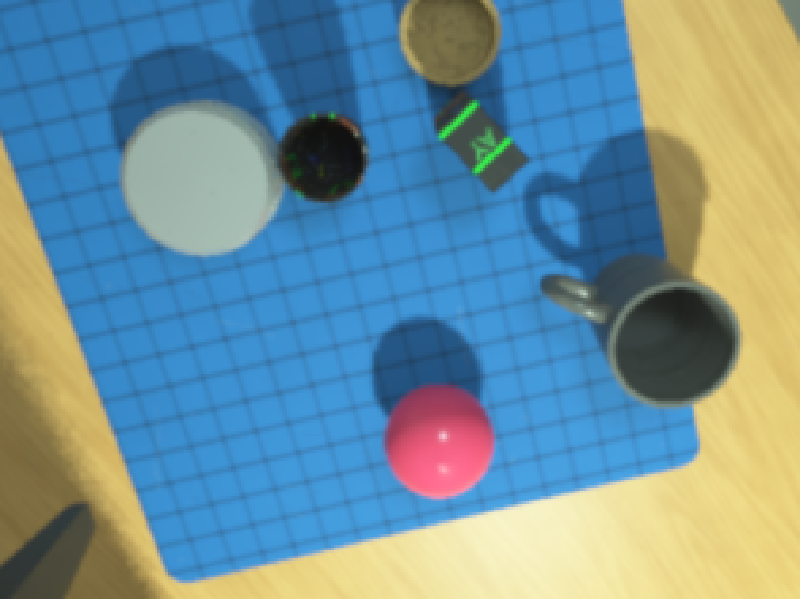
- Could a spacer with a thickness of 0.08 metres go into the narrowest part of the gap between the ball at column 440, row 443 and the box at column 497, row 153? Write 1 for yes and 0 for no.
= 1
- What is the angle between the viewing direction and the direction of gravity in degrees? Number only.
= 17
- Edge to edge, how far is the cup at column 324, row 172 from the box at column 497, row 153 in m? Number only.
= 0.04
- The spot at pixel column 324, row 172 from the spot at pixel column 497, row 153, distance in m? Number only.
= 0.12
